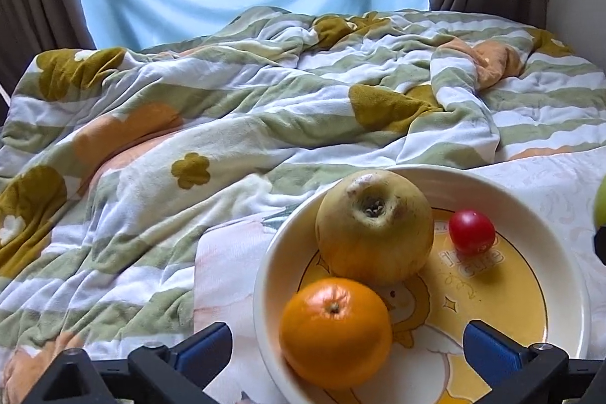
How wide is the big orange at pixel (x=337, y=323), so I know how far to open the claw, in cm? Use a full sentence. The breadth of the big orange at pixel (x=337, y=323) is about 5.5 cm.
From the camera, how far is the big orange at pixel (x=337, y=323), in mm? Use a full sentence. The estimated depth of the big orange at pixel (x=337, y=323) from the camera is 169 mm.
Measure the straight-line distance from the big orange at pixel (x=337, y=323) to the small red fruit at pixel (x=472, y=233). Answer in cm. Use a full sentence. The distance of the big orange at pixel (x=337, y=323) from the small red fruit at pixel (x=472, y=233) is about 11.5 cm.
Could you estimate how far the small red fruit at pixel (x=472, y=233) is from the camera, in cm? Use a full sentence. The small red fruit at pixel (x=472, y=233) appears at a camera distance of 23.1 cm.
